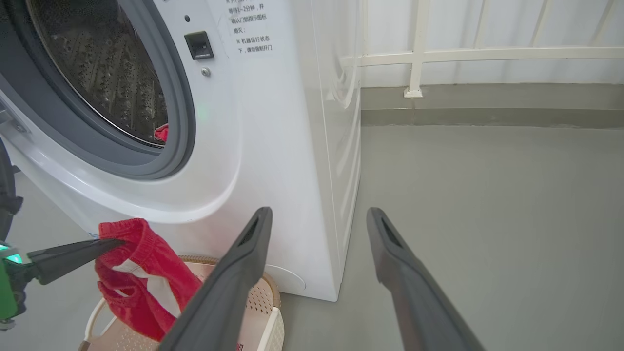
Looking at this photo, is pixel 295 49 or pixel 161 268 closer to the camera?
pixel 295 49

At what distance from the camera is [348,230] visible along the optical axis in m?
0.517

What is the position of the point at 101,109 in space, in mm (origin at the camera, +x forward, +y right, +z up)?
(421, -385, 117)

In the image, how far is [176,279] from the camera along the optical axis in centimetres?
27.9

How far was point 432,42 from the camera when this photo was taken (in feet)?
2.931

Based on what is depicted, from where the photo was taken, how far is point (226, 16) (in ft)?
0.554

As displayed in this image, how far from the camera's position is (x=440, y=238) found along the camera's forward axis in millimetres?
529

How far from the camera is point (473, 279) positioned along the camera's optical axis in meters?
0.449

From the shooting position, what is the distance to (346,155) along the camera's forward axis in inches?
16.17

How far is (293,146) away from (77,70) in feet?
1.539

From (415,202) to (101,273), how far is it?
0.618 meters

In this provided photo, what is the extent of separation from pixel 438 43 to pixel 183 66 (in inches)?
38.48

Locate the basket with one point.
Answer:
(266,302)

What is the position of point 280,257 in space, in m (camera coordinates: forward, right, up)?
(0.377, -0.050, -0.133)

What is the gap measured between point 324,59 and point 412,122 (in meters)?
0.762

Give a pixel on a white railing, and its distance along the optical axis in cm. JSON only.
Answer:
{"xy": [415, 58], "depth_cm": 85.5}

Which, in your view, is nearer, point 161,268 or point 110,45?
point 161,268

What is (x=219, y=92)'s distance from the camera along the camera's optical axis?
232 mm

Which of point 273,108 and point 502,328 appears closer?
point 273,108
